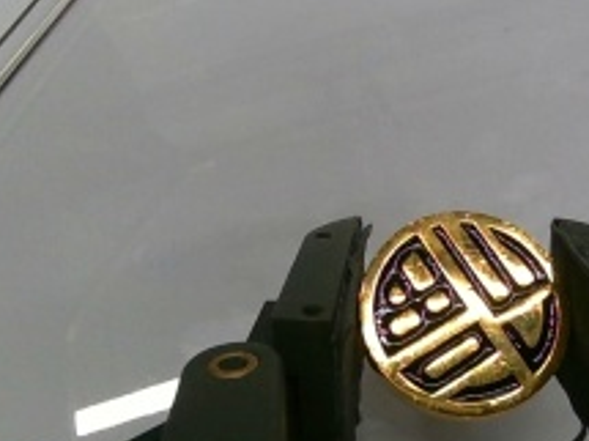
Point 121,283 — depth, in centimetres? 14.9 centimetres
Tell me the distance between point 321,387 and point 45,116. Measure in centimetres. 12.8 centimetres
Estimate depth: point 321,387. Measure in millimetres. 77 millimetres
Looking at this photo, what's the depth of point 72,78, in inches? 7.0 inches
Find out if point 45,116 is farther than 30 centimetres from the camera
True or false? false
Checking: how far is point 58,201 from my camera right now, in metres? 0.161 metres
